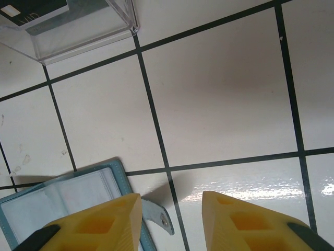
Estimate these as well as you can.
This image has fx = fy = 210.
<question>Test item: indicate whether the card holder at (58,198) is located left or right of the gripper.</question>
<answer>left</answer>
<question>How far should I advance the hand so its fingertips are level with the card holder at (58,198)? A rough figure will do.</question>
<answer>~9cm</answer>
